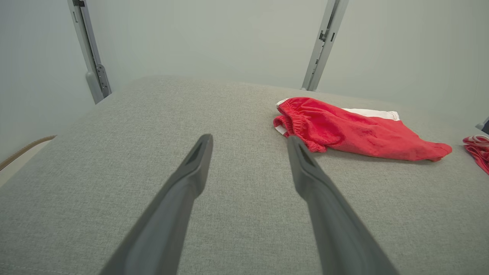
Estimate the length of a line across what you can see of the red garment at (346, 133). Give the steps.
True span: about 29.8 cm
Edges: (278, 116), (441, 157)
Apparent span = sqrt((441 - 278)^2 + (157 - 116)^2) = 168 px
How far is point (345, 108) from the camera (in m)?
0.452
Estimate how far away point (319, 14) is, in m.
0.751
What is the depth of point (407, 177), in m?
0.293
